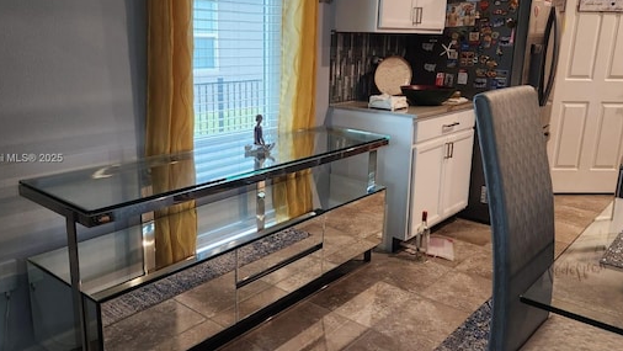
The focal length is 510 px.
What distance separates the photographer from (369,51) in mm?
3568

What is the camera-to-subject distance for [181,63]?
2224 mm

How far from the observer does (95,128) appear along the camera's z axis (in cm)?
210

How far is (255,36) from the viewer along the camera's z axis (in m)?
2.80

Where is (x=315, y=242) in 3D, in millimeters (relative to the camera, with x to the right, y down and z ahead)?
(21, 331, 2564)

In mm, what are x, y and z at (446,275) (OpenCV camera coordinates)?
(769, 568, 2958)

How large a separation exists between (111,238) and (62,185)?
41 centimetres

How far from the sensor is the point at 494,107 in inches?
55.5

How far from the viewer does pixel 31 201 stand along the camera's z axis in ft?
6.12

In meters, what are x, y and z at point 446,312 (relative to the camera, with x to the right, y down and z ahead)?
(0.67, 0.67, 2.57)

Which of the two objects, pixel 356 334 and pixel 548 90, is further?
pixel 548 90

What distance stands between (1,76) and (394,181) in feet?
7.03

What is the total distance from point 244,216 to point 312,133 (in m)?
0.70

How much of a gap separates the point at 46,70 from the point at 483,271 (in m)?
2.49

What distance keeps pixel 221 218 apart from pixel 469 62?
2192 mm

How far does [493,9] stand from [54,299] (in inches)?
123

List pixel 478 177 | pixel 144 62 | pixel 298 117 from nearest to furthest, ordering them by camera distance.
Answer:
pixel 144 62 → pixel 298 117 → pixel 478 177

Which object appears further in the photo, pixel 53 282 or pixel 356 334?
pixel 356 334

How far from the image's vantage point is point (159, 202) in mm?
1794

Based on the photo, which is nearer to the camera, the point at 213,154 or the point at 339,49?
the point at 213,154

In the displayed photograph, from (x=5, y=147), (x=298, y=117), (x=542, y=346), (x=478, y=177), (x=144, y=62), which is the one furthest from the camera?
(x=478, y=177)

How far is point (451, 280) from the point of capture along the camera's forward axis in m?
2.90

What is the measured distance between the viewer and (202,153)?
7.76 ft
